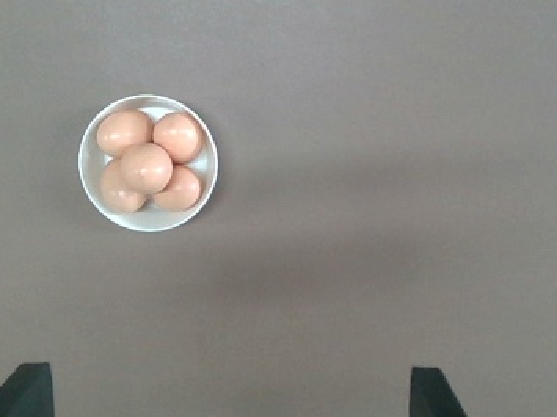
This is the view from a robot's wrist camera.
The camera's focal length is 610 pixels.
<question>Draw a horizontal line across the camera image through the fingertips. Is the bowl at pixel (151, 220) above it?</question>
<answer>Yes</answer>
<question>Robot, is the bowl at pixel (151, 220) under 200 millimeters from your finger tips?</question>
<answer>No</answer>
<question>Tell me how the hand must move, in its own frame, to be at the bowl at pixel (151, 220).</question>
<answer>Left: 98 millimeters, down: 36 millimeters and forward: 371 millimeters</answer>
